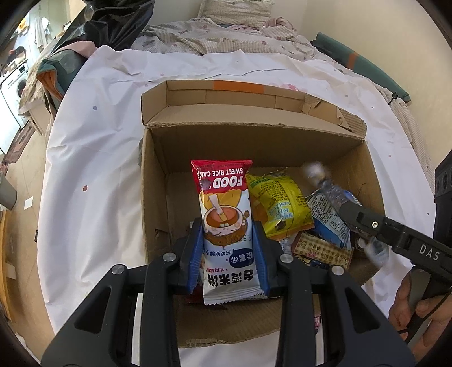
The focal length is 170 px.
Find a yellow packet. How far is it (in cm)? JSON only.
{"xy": [278, 203], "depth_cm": 17.7}
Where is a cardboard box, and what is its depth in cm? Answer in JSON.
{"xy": [267, 125], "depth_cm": 15.4}
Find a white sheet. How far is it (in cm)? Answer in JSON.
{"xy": [90, 231], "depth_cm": 19.1}
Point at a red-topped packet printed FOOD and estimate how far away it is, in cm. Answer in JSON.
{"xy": [229, 272], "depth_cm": 10.5}
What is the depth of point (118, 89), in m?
0.307
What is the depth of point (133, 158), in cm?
26.1
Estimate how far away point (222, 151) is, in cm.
19.2
